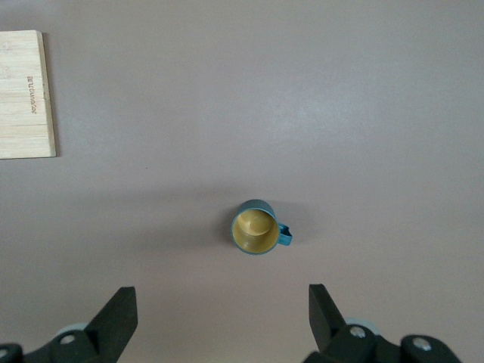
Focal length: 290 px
Q1. Relative to where the hand is now, is the cup near x=255, y=230 left or right? Reply in plain English.
A1. Aligning the TCP with the cup near x=255, y=230 requires a shift to the right.

Q2. how far ahead of the gripper tips is the cup near x=255, y=230 along its axis
Round it. Reply in plain English.
A2. The forward offset of the cup near x=255, y=230 from the gripper's fingertips along the tool axis is 16 in.

